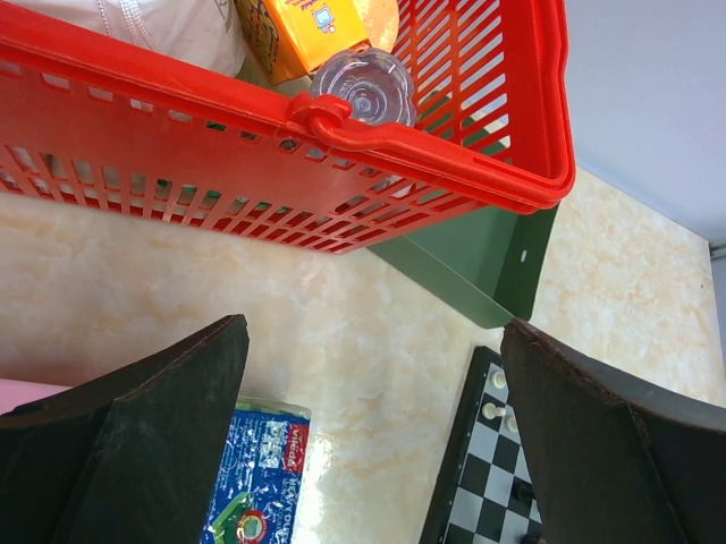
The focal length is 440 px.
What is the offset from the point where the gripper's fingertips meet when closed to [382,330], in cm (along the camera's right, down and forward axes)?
(1.3, 3.8, 28.9)

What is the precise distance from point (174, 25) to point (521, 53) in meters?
0.20

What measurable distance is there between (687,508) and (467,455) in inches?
15.66

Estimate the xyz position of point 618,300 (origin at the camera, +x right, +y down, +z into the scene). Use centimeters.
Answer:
(35.7, 4.0, 62.9)

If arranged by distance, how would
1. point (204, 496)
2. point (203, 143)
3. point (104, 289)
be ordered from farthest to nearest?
point (104, 289) → point (203, 143) → point (204, 496)

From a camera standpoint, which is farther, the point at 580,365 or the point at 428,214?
the point at 428,214

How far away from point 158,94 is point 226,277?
0.764 ft

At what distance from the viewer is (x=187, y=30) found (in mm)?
205

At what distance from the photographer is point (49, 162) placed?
0.26 m

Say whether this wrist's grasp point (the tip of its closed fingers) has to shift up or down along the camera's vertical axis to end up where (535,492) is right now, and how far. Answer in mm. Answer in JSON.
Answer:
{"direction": "down", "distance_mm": 40}

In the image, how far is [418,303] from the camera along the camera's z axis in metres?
0.47

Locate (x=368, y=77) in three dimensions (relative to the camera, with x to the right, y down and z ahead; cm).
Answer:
(0.0, -9.8, 22.1)

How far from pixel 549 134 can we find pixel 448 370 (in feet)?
0.92

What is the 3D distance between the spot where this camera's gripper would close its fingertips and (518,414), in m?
0.05

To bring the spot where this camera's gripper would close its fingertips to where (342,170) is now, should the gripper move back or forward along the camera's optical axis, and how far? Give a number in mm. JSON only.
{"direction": "forward", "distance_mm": 87}

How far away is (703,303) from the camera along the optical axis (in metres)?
0.74

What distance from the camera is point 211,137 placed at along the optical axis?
21.2 centimetres

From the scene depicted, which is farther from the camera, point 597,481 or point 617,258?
point 617,258

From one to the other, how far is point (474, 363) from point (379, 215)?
243 mm

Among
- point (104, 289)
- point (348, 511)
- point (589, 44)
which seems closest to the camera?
point (104, 289)

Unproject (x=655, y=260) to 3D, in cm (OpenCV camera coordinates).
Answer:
(45.7, -2.0, 70.1)

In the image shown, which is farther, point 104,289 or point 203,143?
point 104,289

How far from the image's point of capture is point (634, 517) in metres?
0.07

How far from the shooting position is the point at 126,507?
0.08 m

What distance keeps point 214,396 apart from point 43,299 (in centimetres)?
27.2

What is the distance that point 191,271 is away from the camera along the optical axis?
366mm

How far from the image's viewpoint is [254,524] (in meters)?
0.28
